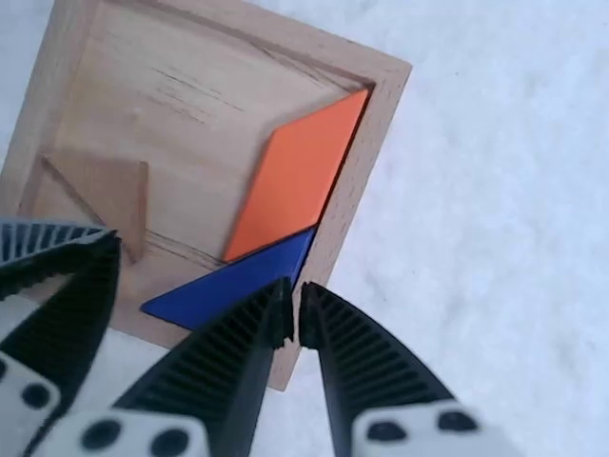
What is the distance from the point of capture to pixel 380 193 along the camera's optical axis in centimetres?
15.7

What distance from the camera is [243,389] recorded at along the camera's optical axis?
3.52 inches

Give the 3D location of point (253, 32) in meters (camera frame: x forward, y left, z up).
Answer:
(0.144, 0.021, 0.066)

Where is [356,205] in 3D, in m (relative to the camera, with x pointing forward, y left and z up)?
(0.148, -0.014, 0.008)

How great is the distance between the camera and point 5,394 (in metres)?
0.088

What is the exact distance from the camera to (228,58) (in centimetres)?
15.2

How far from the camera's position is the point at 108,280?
0.133 metres

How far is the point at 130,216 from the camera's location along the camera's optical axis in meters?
0.156

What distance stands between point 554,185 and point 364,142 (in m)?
0.072

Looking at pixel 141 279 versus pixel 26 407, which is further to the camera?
pixel 141 279

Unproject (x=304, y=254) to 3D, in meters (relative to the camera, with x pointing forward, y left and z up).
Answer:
(0.149, 0.004, -0.009)

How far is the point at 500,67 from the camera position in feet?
0.506

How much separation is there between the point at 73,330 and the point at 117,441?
0.175 feet

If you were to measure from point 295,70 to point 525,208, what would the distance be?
9.7cm

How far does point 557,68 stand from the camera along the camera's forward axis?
154 millimetres

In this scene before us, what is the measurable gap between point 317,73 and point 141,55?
0.062 metres

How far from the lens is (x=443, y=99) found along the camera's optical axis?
15.5 centimetres

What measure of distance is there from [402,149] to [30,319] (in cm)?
12.5

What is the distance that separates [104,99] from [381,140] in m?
0.099

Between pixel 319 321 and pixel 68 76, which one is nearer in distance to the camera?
pixel 319 321
